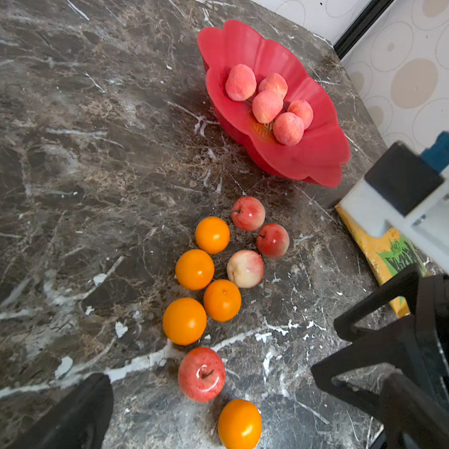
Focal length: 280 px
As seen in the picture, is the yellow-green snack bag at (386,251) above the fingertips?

Yep

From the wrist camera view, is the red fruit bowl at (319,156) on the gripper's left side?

Nope

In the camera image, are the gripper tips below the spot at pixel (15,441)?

Nope

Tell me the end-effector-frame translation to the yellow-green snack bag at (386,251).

Right by 21.7 cm; down by 12.8 cm; forward by 30.2 cm

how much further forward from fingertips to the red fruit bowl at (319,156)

~36.4 cm

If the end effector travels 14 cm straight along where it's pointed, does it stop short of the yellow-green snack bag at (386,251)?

Yep

